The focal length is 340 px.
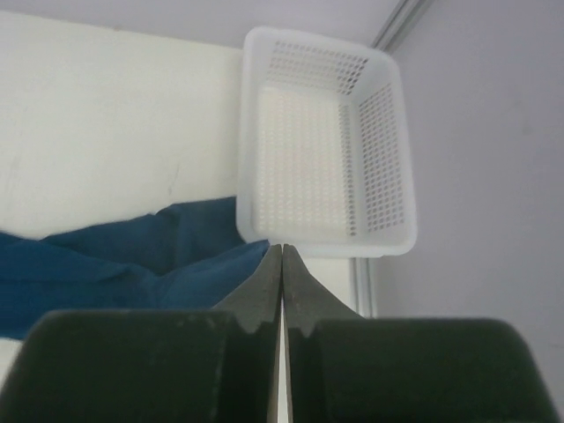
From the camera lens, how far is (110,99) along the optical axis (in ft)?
1.794

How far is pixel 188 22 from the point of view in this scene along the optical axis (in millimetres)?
578

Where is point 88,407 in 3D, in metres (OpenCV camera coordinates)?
(-0.016, 0.016, 0.029)

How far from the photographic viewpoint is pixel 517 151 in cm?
35.4

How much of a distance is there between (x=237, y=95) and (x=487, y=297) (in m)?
0.490

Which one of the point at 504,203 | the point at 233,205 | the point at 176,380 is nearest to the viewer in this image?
the point at 176,380

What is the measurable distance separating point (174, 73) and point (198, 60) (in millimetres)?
51

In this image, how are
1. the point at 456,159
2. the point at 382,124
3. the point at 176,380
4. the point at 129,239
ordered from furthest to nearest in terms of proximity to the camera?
the point at 382,124 > the point at 129,239 > the point at 456,159 > the point at 176,380

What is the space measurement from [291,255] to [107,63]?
58.9 centimetres

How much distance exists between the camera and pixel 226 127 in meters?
0.585

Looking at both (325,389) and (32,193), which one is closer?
(325,389)

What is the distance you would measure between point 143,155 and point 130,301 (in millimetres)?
224

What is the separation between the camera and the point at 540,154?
32.9 centimetres

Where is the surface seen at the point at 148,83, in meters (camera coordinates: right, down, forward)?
(-0.225, -0.222, 0.571)

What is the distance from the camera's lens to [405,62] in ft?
1.861

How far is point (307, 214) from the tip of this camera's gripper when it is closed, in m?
0.438

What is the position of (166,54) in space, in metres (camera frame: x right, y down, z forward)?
(-0.202, -0.282, 0.594)

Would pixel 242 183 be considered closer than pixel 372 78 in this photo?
Yes

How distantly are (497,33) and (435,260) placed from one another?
28.2cm

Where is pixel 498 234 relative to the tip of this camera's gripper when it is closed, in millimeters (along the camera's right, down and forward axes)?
(236, 3, 222)

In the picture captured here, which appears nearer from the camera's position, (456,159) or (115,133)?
(456,159)

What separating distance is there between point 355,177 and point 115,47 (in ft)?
1.538

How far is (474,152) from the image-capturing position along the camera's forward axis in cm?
41.1

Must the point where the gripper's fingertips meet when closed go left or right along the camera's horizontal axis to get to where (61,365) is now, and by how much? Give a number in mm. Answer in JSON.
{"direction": "left", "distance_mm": 19}

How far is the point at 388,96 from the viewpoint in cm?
59.0

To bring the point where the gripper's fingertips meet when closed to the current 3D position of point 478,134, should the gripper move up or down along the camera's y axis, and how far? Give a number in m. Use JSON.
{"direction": "up", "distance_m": 0.115}

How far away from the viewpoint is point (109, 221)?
0.496 metres
